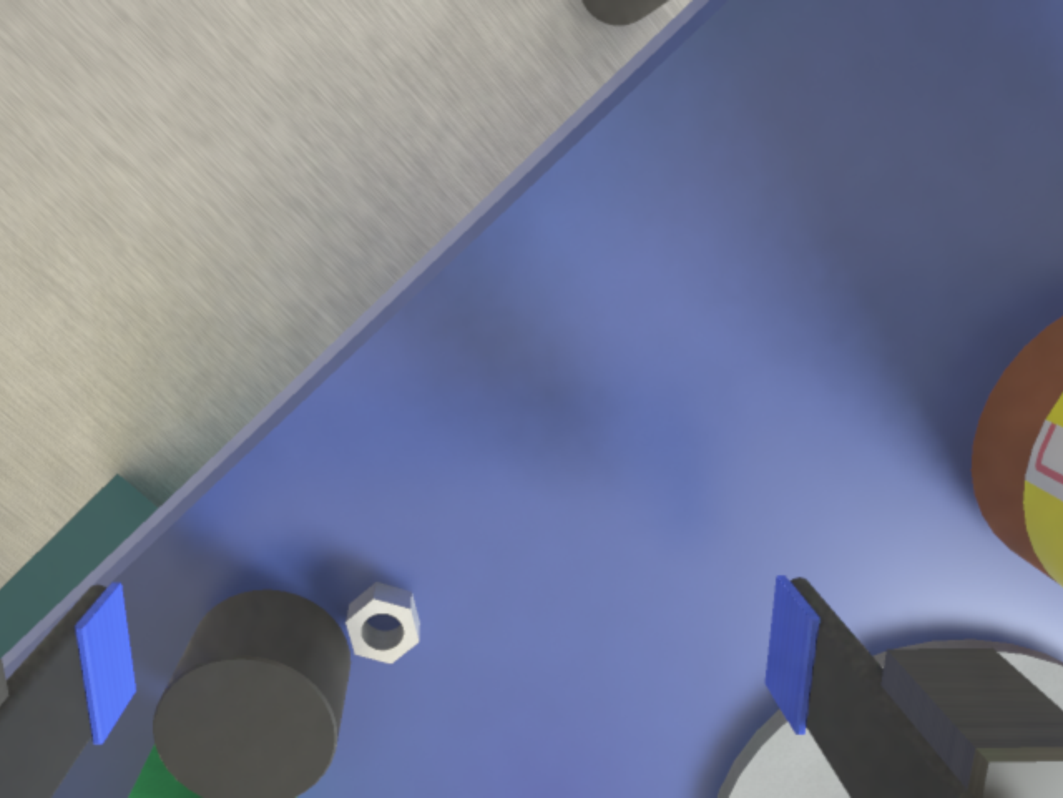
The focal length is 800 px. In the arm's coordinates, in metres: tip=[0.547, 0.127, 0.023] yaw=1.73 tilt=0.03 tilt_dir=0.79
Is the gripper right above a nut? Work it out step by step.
Nut: pixel (382, 639)
Where the gripper would land: (449, 566)
Offset right in the image ≈ -0.014 m
Offset up in the image ≈ -0.014 m
Image right, in the arm's axes = (cos(yaw), sin(yaw)) = (cos(1.73), sin(1.73)) = (-0.159, 0.987)
Image up, in the arm's axes = (-sin(yaw), cos(yaw)) = (-0.987, -0.159)
Move = offset right × image right + offset up × image up = -0.014 × (-0.159, 0.987) + (-0.014) × (-0.987, -0.159) = (0.016, -0.012) m
New position = tip + move = (0.547, 0.127) + (0.016, -0.012) = (0.563, 0.115) m
Length of the move = √(0.016² + (-0.012)²) = 0.02000 m
Lined up (within 0.02 m)? 0.02000 ≥ 0.02, so no
